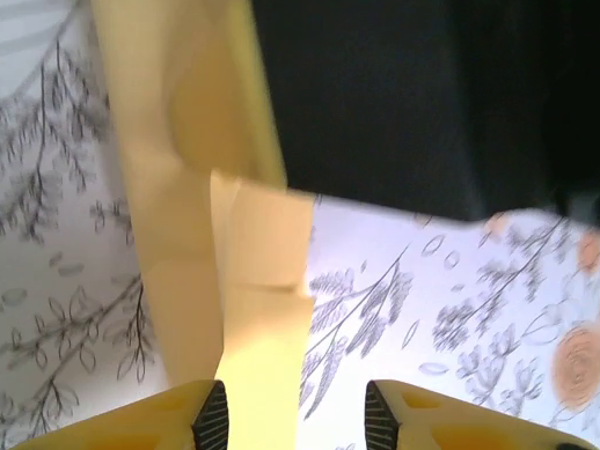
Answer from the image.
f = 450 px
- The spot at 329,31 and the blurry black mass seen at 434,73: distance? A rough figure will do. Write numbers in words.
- two centimetres
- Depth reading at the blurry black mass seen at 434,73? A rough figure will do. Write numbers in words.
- seven centimetres
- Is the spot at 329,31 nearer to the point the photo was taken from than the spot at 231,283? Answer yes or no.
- yes
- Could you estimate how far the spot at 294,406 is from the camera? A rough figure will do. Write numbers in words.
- fourteen centimetres
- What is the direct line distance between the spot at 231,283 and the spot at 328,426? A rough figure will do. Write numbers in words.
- six centimetres
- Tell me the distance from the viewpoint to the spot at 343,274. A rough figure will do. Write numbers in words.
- fifteen centimetres
